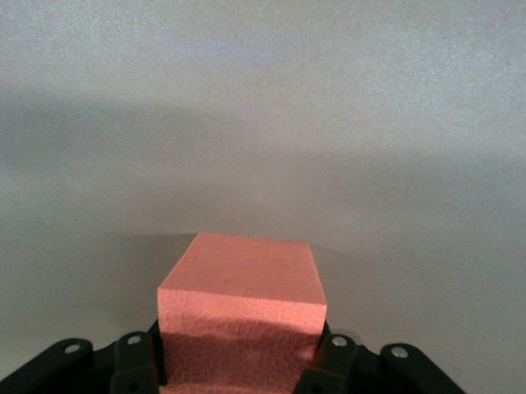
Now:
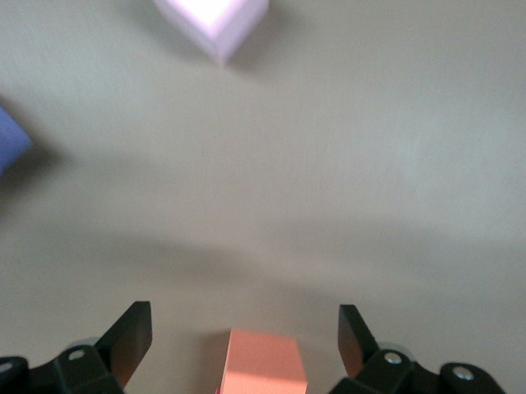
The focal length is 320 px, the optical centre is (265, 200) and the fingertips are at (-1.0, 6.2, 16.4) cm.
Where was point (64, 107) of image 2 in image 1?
out of view
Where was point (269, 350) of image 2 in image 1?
[258, 257]
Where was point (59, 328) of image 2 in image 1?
out of view
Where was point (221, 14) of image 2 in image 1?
out of view
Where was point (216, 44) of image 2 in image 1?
out of view
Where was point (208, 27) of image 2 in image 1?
out of view
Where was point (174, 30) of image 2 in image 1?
out of view
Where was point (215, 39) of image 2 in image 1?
out of view
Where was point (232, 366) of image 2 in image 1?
[178, 278]
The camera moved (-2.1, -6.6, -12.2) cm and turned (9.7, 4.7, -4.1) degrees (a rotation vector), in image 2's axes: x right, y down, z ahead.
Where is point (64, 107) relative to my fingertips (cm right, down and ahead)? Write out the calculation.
Match in image 1: out of view, so can't triangulate
Estimated depth ~ 25.0 cm
Right of the camera ~ -15.9 cm
Down from the camera ~ -7.4 cm
From the fingertips = (right, down, depth) - fingertips = (-15.9, -7.4, 25.0) - (-1.0, 6.2, 16.4) = (-14.9, -13.6, 8.6) cm
Would closing now pinch that exact spot? no
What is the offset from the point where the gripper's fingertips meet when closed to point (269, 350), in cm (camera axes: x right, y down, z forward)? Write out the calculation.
Match in image 1: (258, 257)
Lens distortion: small
With the camera's turn undone = (258, 257) rotated by (-9.7, -4.7, 4.1) degrees = (224, 314)
Parallax in x = 224 - 269 = -45 px
Pixels from centre = 224 - 265 = -41 px
Depth = (focal length * move right - pixels from centre * move ahead) / parallax = (320 * (-2.1) - (-41) * (-12.2)) / (-45) = (-672 - 500.2) / (-45) = -1172.2 / (-45) = 26.0 cm
Right of the camera = (x - centre x) * depth / focal length = (269 - 265) * 26.0 / 320 = 0.3 cm
Down from the camera = (y - centre y) * depth / focal length = (350 - 200) * 26.0 / 320 = 12.2 cm
From the fingertips = (right, down, depth) - fingertips = (0.3, 12.2, 26.0) - (-1.0, 6.2, 16.4) = (1.3, 6.0, 9.6) cm
Would closing now pinch that exact spot? no
